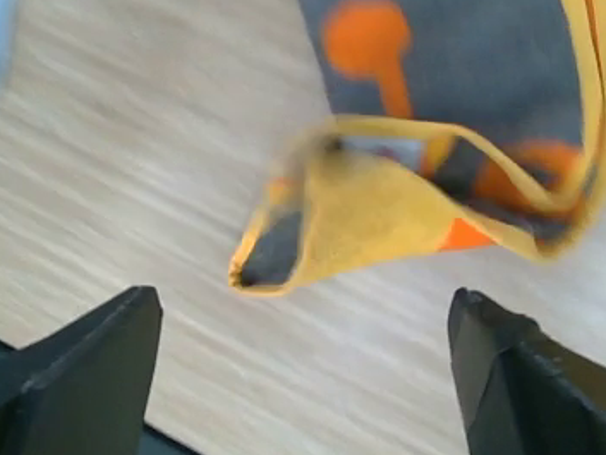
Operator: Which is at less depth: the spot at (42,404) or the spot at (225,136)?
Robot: The spot at (42,404).
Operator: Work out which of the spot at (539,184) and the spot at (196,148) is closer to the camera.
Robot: The spot at (539,184).
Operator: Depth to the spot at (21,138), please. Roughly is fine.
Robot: 37 cm.
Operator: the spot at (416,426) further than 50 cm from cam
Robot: No.
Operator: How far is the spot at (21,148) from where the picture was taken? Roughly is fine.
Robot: 37 cm.
